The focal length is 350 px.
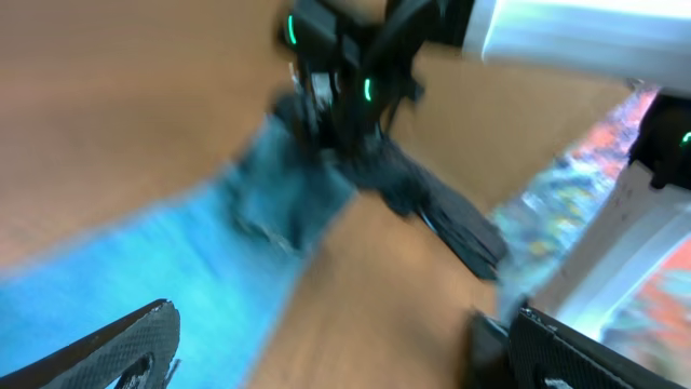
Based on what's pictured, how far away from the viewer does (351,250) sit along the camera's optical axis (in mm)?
563

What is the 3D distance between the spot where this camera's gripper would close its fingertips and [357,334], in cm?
38.6

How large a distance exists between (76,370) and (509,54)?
30.1 cm

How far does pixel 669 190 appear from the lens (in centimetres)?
27.7

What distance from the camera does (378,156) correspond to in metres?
0.762

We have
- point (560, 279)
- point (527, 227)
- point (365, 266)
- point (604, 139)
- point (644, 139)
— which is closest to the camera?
point (644, 139)

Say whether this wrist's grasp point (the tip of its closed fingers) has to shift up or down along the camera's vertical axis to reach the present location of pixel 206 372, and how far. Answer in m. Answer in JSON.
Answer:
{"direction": "down", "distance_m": 0.133}

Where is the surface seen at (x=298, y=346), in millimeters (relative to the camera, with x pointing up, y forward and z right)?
(-171, 397, -54)

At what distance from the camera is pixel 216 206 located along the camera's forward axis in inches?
18.93

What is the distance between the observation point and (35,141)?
0.408 meters

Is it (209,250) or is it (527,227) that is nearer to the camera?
(209,250)

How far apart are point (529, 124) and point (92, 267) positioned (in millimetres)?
847

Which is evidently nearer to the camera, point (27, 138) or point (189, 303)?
point (189, 303)

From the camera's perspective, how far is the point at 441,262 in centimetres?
67.5

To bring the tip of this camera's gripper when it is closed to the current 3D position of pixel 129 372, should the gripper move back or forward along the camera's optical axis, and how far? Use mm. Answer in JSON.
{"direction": "back", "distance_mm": 17}

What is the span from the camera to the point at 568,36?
0.826ft

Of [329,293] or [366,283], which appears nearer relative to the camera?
[329,293]

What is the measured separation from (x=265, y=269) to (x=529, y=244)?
2.455 ft

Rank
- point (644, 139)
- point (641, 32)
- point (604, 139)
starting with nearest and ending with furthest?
point (641, 32) → point (644, 139) → point (604, 139)

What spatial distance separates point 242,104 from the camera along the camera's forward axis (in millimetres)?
712

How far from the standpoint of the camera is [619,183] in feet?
1.074

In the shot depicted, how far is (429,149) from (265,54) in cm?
51.6

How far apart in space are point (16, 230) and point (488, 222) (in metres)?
0.852

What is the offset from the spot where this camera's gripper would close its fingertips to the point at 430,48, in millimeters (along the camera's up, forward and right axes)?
(148, 176, 66)

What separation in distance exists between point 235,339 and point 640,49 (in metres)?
0.429

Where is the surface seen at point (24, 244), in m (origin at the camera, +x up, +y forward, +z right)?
(-0.046, 0.325, -0.302)

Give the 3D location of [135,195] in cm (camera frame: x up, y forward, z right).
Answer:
(0.1, 42.7, -25.9)
